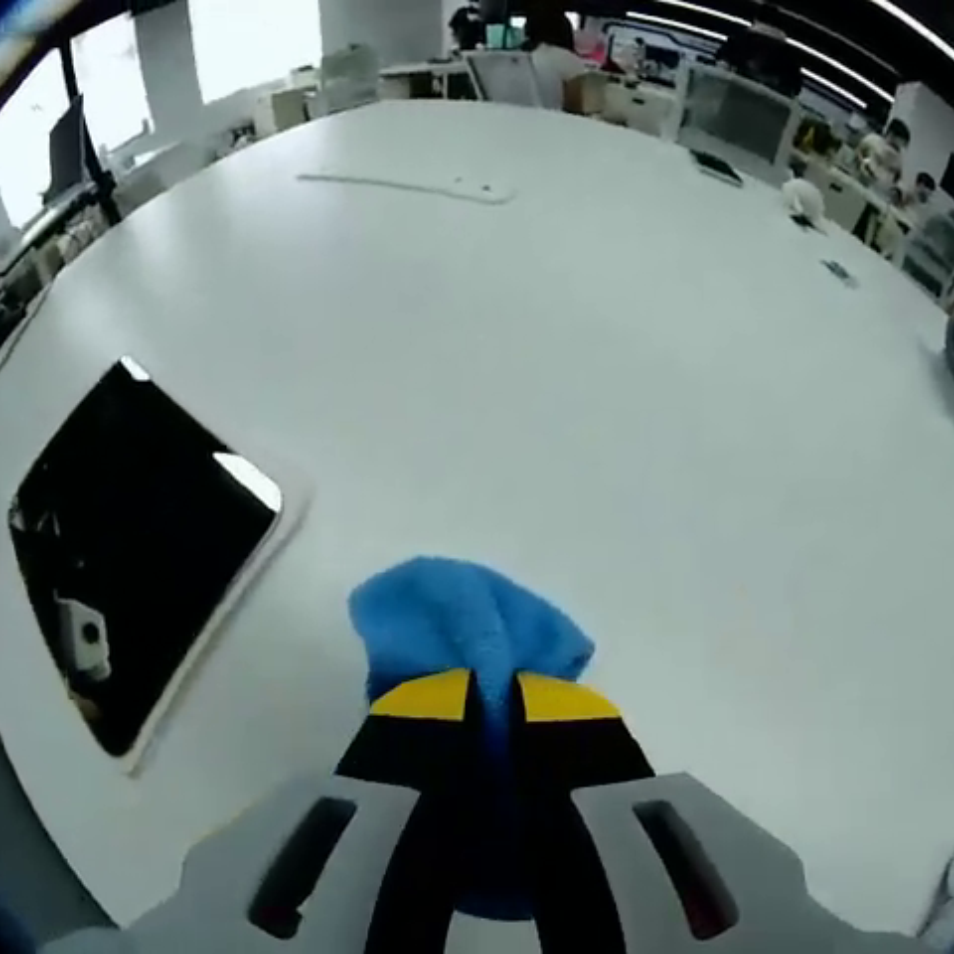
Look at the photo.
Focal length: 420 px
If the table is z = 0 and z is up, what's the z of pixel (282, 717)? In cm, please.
0.0 cm.
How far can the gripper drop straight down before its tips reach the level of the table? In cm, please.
1.7 cm.
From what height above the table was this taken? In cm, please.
15.5 cm.
